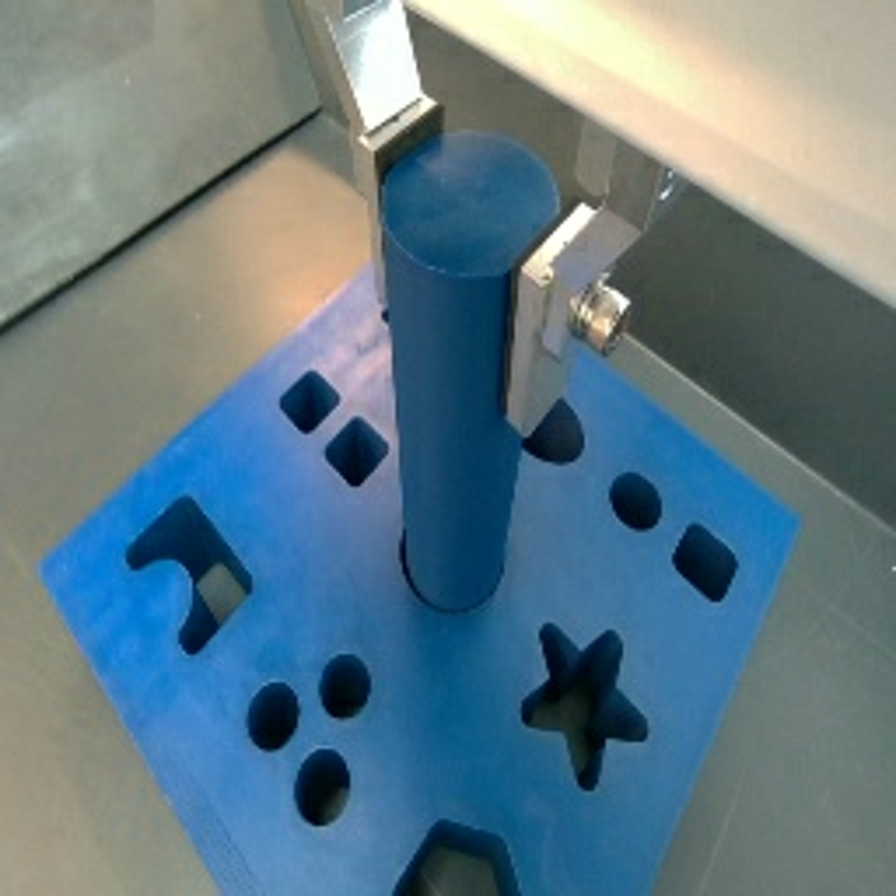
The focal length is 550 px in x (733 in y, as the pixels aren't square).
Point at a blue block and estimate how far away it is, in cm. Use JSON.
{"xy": [642, 572], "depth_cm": 22.0}
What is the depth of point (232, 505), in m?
0.229
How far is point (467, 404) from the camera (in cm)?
13.2
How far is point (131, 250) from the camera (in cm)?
37.8
